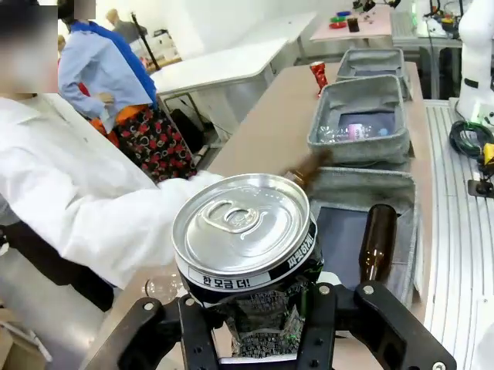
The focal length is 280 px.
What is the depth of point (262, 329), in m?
0.107
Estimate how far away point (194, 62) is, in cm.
189.5
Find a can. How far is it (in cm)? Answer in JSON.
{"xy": [249, 256], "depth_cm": 9.3}
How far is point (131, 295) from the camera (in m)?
0.548
